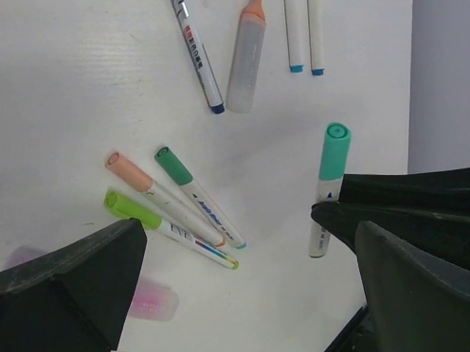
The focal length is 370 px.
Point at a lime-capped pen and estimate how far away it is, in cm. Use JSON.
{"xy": [121, 206], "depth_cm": 23.5}
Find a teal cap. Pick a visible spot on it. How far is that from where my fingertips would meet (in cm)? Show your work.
Where the fingertips would meet: pixel (248, 226), depth ~ 15.0 cm
Teal cap: pixel (336, 142), depth ~ 16.7 cm
Forward = object depth - fingertip depth = 16.7 - 15.0 = 1.7 cm
Right of the fingertips ~ 3.9 cm
Down from the fingertips ~ -3.6 cm
Straight-line distance = sqrt(forward**2 + right**2 + down**2) = sqrt(1.7**2 + 3.9**2 + (-3.6)**2) = 5.6 cm
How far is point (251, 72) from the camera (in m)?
0.306
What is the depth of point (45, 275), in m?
0.087
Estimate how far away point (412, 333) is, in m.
0.092
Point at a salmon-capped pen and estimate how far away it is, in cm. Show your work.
Location: (252, 24)
Edges: (235, 49), (259, 53)
Size in the image = sqrt((259 - 235)**2 + (53 - 49)**2) = 24 px
Real size ~ 2.1 cm
Distance = focal length * real size / size in the image = 370 * 2.1 / 24 = 32.4 cm
